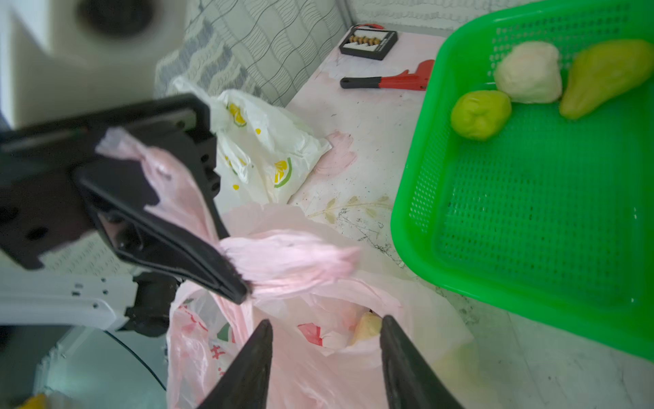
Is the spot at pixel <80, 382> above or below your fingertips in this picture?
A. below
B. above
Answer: A
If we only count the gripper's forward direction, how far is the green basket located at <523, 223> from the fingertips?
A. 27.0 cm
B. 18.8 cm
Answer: B
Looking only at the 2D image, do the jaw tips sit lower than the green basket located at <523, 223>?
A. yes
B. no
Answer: A
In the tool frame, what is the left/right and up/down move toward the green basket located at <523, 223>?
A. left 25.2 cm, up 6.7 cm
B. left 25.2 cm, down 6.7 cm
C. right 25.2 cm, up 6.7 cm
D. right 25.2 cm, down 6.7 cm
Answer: D
